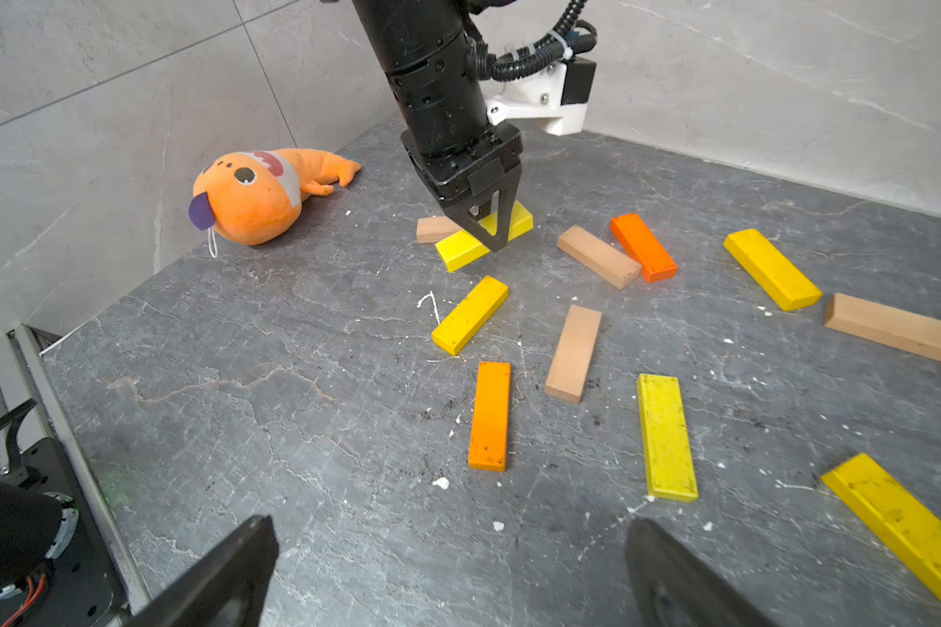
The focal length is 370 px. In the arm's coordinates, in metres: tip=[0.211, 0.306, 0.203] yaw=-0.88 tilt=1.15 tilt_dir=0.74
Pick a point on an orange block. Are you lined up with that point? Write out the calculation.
Orange block: pixel (490, 417)
Going straight down, the gripper lands at: (490, 603)
Error right in the picture: about 0.007 m
Error up in the picture: about 0.116 m
Picture right, in the arm's axes = (cos(yaw), sin(yaw)) = (cos(-0.88), sin(-0.88)) = (0.637, -0.771)
Picture up, in the arm's axes = (-sin(yaw), cos(yaw)) = (0.771, 0.637)
Move = error right * picture right + error up * picture up = 0.007 * (0.637, -0.771) + 0.116 * (0.771, 0.637) = (0.094, 0.068) m
New position = tip + move = (0.211, 0.306) + (0.094, 0.068) = (0.305, 0.374) m
Length of the move = sqrt(0.094^2 + 0.068^2) = 0.116 m
Lined up (within 0.02 m)? 0.116 >= 0.02, so no
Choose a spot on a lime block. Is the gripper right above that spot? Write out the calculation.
Lime block: pixel (666, 437)
Going straight down, the gripper lands at: (490, 603)
Error right in the picture: about 0.140 m
Error up in the picture: about 0.094 m
Picture right, in the arm's axes = (cos(yaw), sin(yaw)) = (cos(-0.88), sin(-0.88)) = (0.637, -0.771)
Picture up, in the arm's axes = (-sin(yaw), cos(yaw)) = (0.771, 0.637)
Move = error right * picture right + error up * picture up = 0.140 * (0.637, -0.771) + 0.094 * (0.771, 0.637) = (0.162, -0.048) m
New position = tip + move = (0.211, 0.306) + (0.162, -0.048) = (0.373, 0.258) m
Length of the move = sqrt(0.162^2 + (-0.048)^2) = 0.169 m
Lined up (within 0.02 m)? 0.169 >= 0.02, so no
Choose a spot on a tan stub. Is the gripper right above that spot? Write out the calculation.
Tan stub: pixel (433, 228)
Going straight down, the gripper lands at: (490, 603)
Error right in the picture: about -0.050 m
Error up in the picture: about 0.350 m
Picture right, in the arm's axes = (cos(yaw), sin(yaw)) = (cos(-0.88), sin(-0.88)) = (0.637, -0.771)
Picture up, in the arm's axes = (-sin(yaw), cos(yaw)) = (0.771, 0.637)
Move = error right * picture right + error up * picture up = -0.050 * (0.637, -0.771) + 0.350 * (0.771, 0.637) = (0.238, 0.261) m
New position = tip + move = (0.211, 0.306) + (0.238, 0.261) = (0.449, 0.567) m
Length of the move = sqrt(0.238^2 + 0.261^2) = 0.353 m
Lined up (within 0.02 m)? 0.353 >= 0.02, so no
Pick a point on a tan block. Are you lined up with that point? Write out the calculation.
Tan block: pixel (573, 354)
Going straight down, the gripper lands at: (490, 603)
Error right in the picture: about 0.084 m
Error up in the picture: about 0.167 m
Picture right, in the arm's axes = (cos(yaw), sin(yaw)) = (cos(-0.88), sin(-0.88)) = (0.637, -0.771)
Picture up, in the arm's axes = (-sin(yaw), cos(yaw)) = (0.771, 0.637)
Move = error right * picture right + error up * picture up = 0.084 * (0.637, -0.771) + 0.167 * (0.771, 0.637) = (0.182, 0.042) m
New position = tip + move = (0.211, 0.306) + (0.182, 0.042) = (0.393, 0.348) m
Length of the move = sqrt(0.182^2 + 0.042^2) = 0.187 m
Lined up (within 0.02 m)? 0.187 >= 0.02, so no
